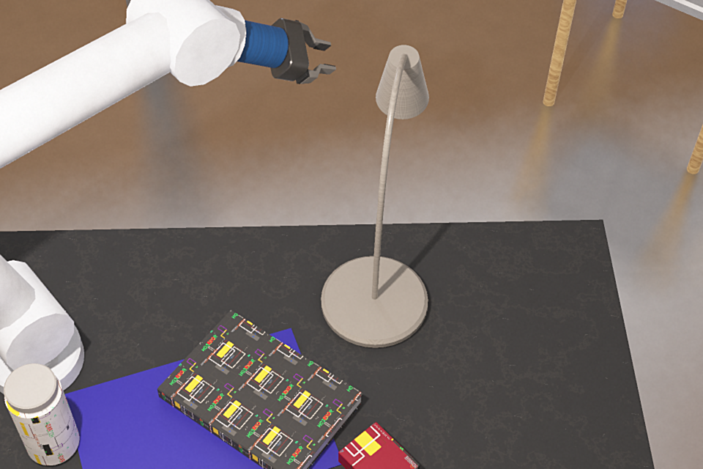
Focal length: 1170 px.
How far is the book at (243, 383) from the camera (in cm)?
164.1
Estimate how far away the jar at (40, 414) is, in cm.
137.5
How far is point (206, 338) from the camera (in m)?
1.63
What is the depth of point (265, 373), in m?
1.59
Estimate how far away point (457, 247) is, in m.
1.76
